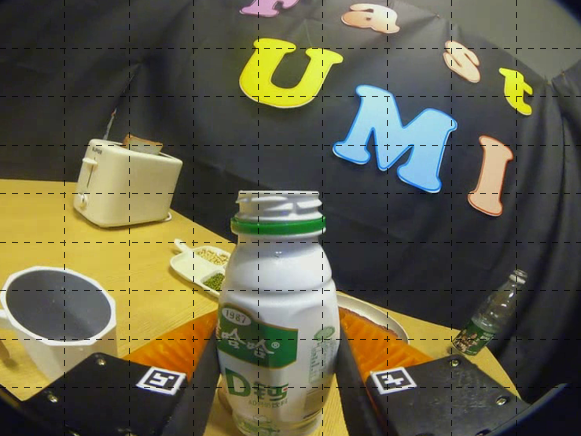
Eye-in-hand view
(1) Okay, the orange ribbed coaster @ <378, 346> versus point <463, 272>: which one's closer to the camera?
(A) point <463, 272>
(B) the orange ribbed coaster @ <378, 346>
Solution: (B) the orange ribbed coaster @ <378, 346>
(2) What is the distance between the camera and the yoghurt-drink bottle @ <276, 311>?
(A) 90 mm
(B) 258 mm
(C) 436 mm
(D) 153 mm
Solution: (A) 90 mm
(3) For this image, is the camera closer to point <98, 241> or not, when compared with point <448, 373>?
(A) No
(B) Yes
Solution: (A) No
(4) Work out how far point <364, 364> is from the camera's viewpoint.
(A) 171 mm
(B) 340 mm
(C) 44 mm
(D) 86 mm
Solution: (D) 86 mm
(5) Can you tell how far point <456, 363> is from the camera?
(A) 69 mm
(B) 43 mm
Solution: (A) 69 mm
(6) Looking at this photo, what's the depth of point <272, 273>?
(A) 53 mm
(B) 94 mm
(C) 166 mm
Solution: (B) 94 mm
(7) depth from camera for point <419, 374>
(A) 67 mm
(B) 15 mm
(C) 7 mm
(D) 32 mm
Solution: (A) 67 mm
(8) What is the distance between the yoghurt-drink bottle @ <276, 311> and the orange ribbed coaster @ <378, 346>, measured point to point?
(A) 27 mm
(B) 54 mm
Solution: (B) 54 mm
